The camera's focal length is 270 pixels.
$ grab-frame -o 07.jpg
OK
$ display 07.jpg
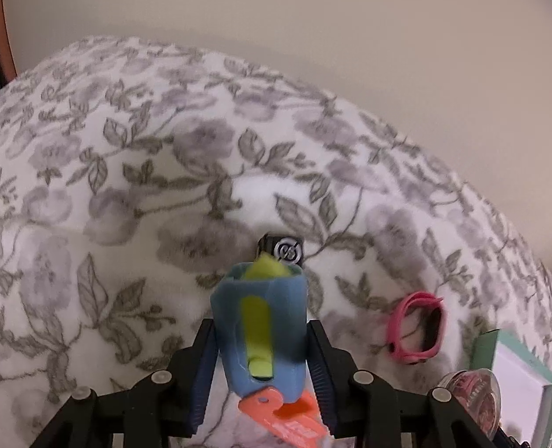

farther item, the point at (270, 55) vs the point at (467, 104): the point at (270, 55)
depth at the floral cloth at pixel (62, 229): 6.9 inches
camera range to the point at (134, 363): 5.5 inches
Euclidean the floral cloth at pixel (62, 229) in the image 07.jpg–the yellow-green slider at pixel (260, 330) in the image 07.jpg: 7.5 inches
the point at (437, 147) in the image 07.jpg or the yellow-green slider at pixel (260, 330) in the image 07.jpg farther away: the point at (437, 147) in the image 07.jpg
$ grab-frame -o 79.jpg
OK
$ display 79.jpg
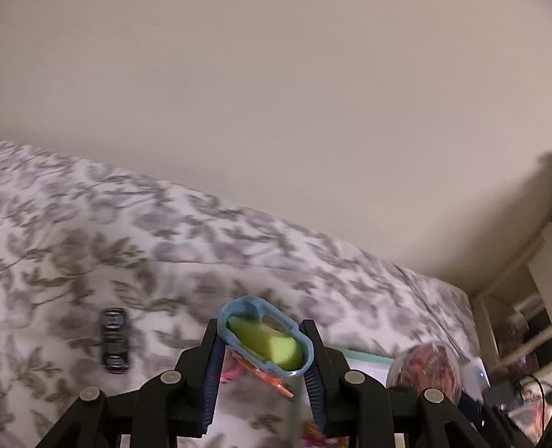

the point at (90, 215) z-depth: 13.5 inches
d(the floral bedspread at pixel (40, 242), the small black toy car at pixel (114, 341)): 8.2 inches
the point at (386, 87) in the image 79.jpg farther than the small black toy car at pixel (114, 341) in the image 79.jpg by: 5.0 inches
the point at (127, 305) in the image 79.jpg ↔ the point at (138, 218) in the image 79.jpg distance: 5.8 inches
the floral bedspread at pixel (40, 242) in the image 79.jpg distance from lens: 10.9 inches
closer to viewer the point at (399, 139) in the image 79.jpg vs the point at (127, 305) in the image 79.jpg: the point at (127, 305) in the image 79.jpg
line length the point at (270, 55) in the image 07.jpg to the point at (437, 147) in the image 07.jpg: 11.0 inches
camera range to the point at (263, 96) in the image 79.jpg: 14.7 inches
